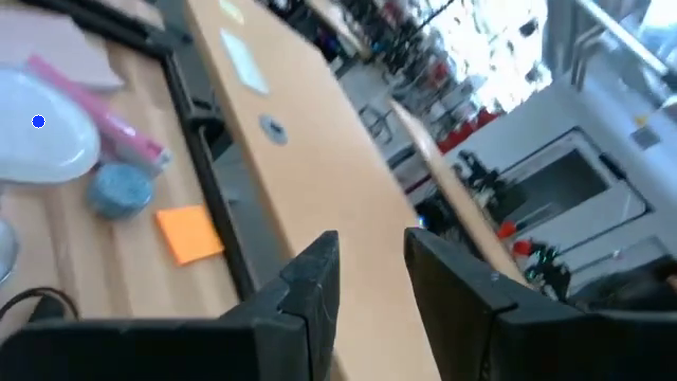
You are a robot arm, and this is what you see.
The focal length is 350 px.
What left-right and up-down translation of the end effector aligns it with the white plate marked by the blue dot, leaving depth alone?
29.0 centimetres to the left / 0.5 centimetres up
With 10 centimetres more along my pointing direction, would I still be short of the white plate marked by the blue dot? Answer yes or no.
yes
